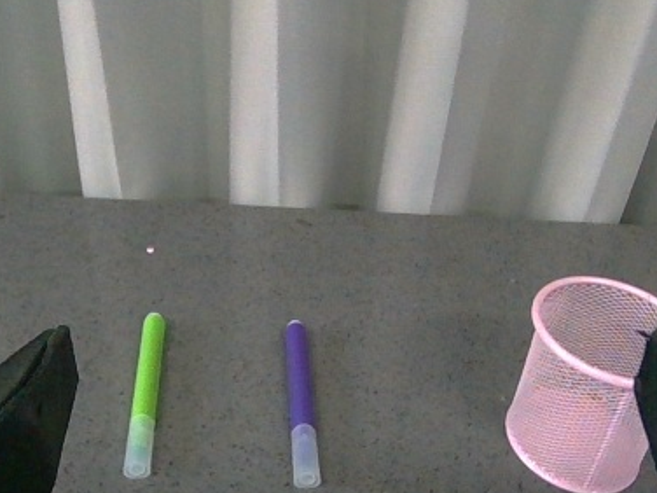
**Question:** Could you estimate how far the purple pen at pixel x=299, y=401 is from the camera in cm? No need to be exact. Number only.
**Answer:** 46

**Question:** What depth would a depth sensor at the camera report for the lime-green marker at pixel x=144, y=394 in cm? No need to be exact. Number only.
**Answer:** 45

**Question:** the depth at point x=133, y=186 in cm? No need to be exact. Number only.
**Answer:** 66

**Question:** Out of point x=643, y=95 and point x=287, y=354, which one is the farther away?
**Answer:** point x=643, y=95

